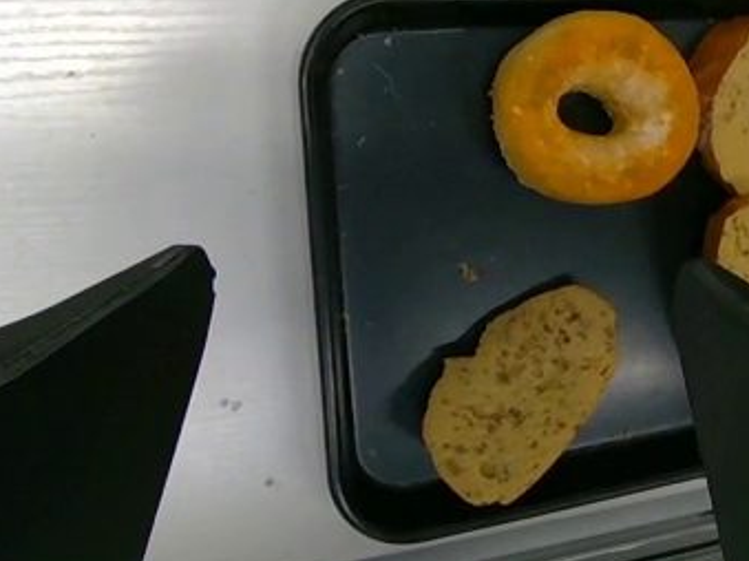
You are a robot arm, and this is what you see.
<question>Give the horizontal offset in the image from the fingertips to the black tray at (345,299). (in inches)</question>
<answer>I'd say 2.0 in to the left.</answer>
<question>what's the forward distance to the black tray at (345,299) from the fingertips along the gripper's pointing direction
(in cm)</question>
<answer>Close to 11.6 cm.</answer>
